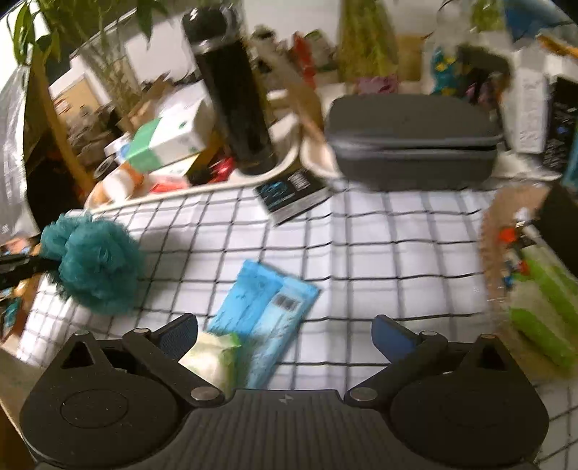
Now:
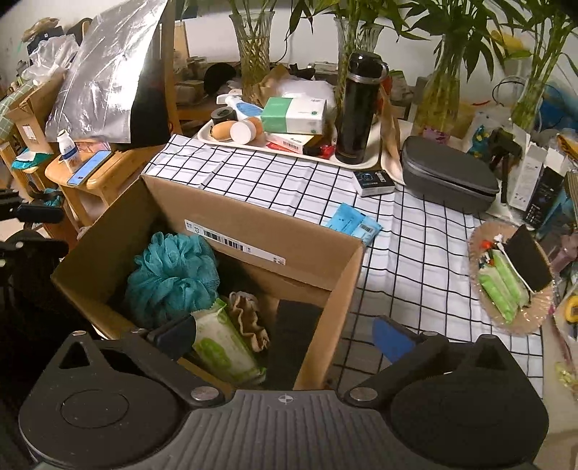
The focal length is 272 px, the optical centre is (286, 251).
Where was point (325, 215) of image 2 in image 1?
[220, 280]
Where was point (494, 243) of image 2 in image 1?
[517, 226]
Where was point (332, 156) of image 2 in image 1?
[232, 172]
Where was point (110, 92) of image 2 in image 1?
[8, 186]
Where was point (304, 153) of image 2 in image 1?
[193, 183]
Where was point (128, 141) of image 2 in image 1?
[38, 231]
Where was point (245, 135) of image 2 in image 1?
[119, 189]
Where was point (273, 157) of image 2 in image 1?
[158, 205]
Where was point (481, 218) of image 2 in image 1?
[487, 187]
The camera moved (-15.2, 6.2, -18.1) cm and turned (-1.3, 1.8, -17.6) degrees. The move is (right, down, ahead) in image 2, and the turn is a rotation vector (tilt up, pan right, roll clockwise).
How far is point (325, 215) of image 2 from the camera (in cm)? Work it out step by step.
In image 1: (220, 280)
Lens distortion: small
With the camera's turn undone = (220, 280) rotated by (1.3, -1.8, 17.6) degrees = (206, 251)
Disparity in x = 206 - 325 = -119 px
Pixels from centre = 206 - 286 = -80 px
Depth = (focal length * move right - pixels from centre * move ahead) / disparity = (272 * (-15.2) - (-80) * (-18.1)) / (-119) = (-4134.4 - 1448) / (-119) = -5582.4 / (-119) = 46.9 cm
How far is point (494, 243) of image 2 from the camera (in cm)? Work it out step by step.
In image 1: (517, 226)
Lens distortion: too large to triangulate
Estimated depth ≈ 40.4 cm
